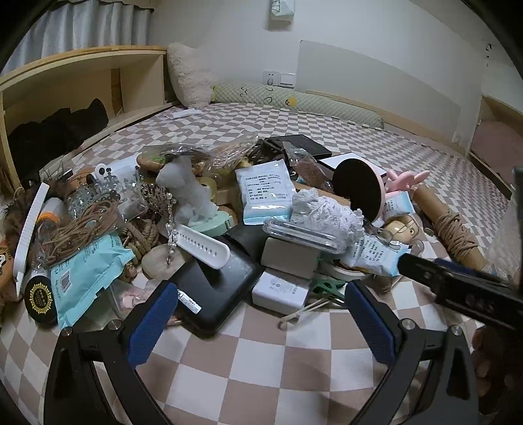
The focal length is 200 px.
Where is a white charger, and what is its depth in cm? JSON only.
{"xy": [281, 289], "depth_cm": 16.4}
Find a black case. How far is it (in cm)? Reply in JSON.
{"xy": [212, 288], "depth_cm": 15.2}
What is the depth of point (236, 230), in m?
0.193
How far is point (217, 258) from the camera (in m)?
0.147
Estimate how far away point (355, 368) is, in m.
0.119
